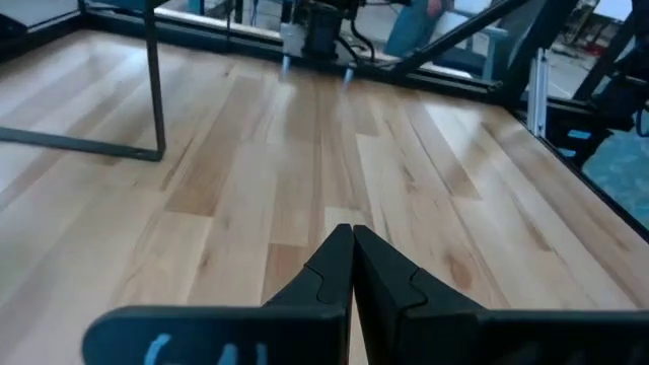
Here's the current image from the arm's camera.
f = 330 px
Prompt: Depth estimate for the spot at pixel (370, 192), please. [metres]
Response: Somewhere near 0.321 m.

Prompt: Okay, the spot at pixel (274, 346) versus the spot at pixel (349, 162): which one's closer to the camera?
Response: Going with the spot at pixel (274, 346).

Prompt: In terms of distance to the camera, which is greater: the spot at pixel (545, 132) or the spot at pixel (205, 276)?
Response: The spot at pixel (545, 132) lies farther out.

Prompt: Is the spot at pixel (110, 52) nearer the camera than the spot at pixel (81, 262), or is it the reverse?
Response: The nearer one is the spot at pixel (81, 262).

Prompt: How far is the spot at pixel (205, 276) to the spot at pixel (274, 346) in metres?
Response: 0.194 m or so.

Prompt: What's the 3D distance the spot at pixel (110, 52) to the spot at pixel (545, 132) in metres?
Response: 0.664 m or so.

